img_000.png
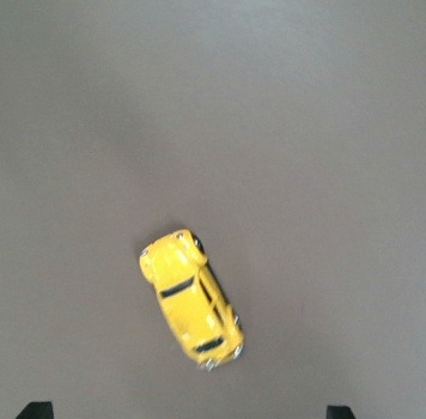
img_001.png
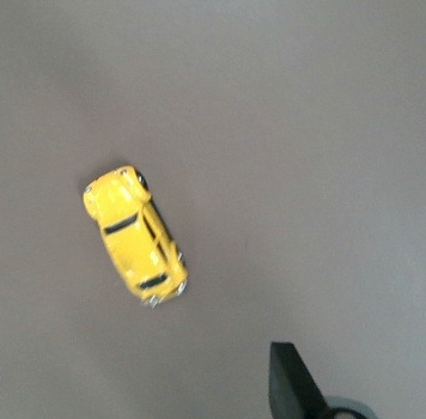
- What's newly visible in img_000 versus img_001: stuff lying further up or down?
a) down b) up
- b
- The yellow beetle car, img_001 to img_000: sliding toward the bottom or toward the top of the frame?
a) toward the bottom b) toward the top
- a
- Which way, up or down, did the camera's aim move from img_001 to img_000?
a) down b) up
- b
